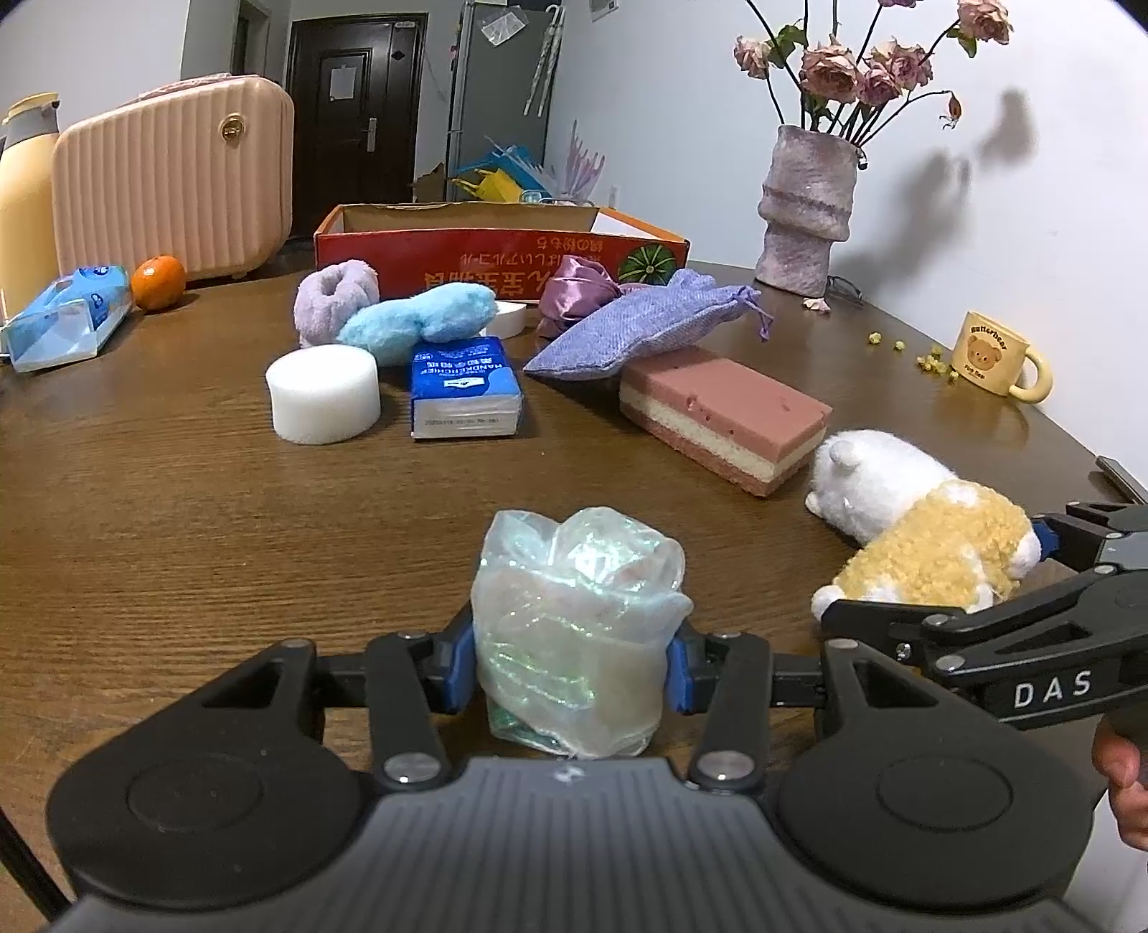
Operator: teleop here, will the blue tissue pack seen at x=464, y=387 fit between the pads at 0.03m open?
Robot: No.
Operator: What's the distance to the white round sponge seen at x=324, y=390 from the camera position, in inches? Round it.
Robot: It's roughly 9in from the lens.
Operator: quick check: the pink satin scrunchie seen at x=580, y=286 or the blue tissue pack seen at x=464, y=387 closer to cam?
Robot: That's the blue tissue pack.
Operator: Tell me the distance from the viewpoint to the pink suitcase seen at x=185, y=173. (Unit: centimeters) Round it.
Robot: Its depth is about 39cm.
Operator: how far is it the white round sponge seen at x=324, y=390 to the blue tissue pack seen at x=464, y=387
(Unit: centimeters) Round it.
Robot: Somewhere around 7cm.
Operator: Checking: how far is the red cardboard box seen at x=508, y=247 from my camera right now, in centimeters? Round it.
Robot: It's about 41cm away.
